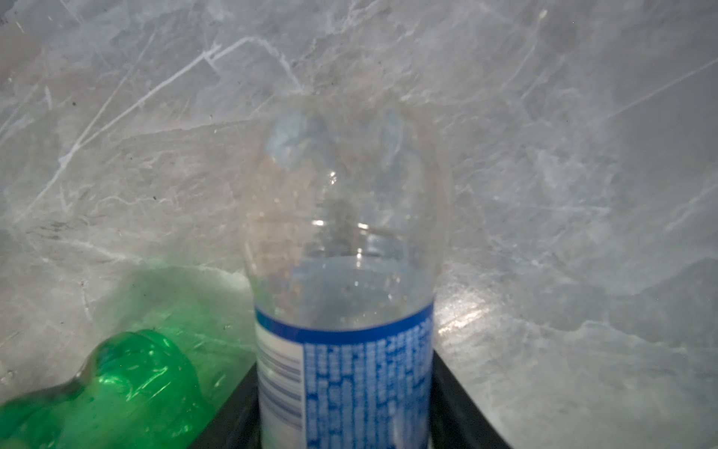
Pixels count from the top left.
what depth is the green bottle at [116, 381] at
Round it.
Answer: About 9cm
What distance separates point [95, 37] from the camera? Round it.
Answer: About 12cm
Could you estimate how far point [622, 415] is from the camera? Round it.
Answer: About 10cm
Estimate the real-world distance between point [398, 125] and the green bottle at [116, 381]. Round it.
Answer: About 14cm
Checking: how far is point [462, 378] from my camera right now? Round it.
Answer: About 11cm
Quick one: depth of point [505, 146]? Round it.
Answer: About 10cm
